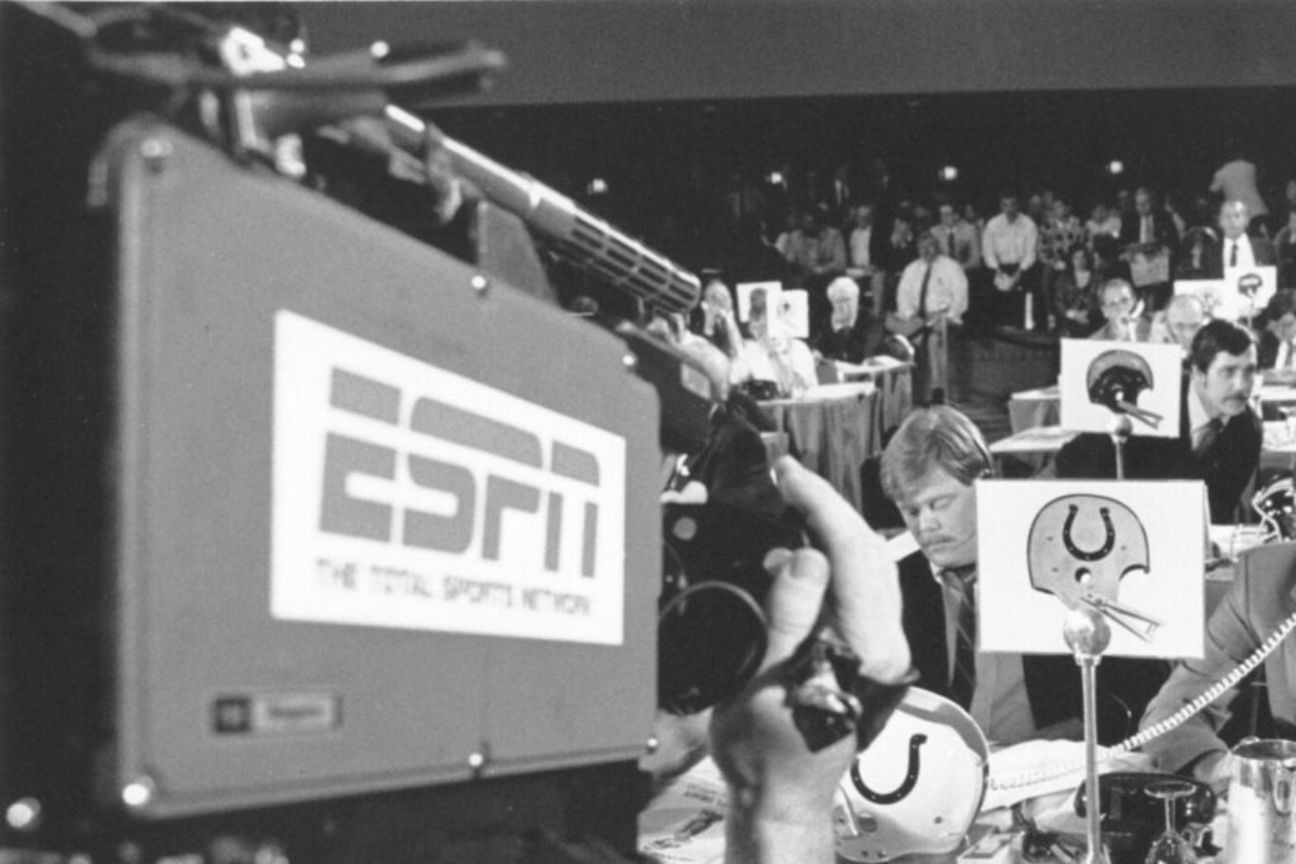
1. Please check if the white placard card at (1091,565)'s width goes beyond 0.12 m.
yes
2. Depth reading at the white placard card at (1091,565)?
Depth: 2.99 m.
